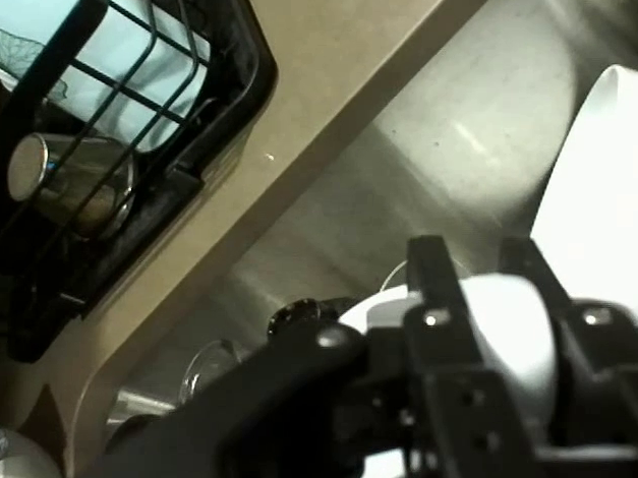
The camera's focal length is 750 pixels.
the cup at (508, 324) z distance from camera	13.0 centimeters.
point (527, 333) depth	12.9 centimeters.
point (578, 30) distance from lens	37.4 centimeters.
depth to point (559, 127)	42.4 centimeters.
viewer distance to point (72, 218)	45.3 centimeters.
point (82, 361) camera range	48.3 centimeters.
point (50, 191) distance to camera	46.1 centimeters.
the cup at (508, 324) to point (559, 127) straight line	32.2 centimeters.
